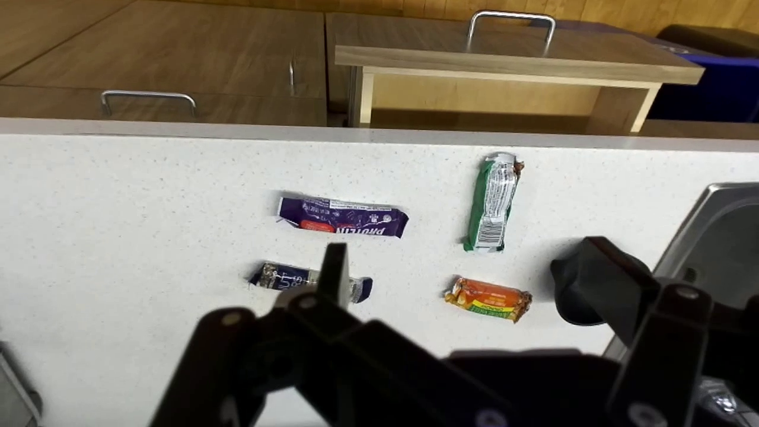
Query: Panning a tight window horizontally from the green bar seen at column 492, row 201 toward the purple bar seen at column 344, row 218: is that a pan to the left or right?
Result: left
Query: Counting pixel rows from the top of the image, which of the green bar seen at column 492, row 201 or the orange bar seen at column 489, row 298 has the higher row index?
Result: the orange bar
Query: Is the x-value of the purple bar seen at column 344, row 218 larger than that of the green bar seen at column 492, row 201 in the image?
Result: no
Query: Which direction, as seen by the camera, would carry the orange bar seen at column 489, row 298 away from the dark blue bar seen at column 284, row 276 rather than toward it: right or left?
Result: right
